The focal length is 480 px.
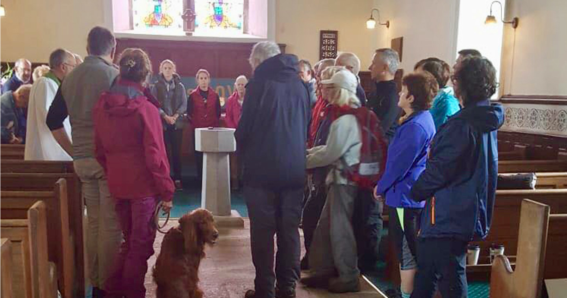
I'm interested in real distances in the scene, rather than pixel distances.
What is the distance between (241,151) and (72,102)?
930 mm

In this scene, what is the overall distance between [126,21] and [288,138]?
7270mm

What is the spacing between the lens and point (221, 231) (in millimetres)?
4219

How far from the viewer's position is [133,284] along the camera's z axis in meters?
2.54

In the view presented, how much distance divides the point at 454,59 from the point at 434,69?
3.86 meters

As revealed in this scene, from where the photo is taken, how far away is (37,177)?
2.73m

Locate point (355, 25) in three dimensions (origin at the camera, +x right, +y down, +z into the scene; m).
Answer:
(1.37, -2.34, 9.16)

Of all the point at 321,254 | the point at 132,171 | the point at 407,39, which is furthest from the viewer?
the point at 407,39

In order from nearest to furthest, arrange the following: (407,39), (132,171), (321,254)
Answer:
(132,171) → (321,254) → (407,39)

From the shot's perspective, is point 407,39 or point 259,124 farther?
point 407,39

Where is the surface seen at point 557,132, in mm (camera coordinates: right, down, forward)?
(2867, -171, 5051)

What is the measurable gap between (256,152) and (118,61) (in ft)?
2.75

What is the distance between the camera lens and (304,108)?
261 centimetres

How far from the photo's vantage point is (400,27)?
26.6 ft

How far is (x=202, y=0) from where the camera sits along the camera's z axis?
910 cm

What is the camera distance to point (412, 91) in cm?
241

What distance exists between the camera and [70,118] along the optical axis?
102 inches

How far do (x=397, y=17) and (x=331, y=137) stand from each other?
617cm

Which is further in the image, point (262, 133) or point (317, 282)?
point (317, 282)

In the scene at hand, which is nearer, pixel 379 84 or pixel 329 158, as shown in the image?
pixel 329 158

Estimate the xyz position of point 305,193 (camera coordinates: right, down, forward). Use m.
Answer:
(0.18, 0.35, 3.80)

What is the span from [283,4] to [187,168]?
3.79 m

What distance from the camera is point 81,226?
2.88 meters
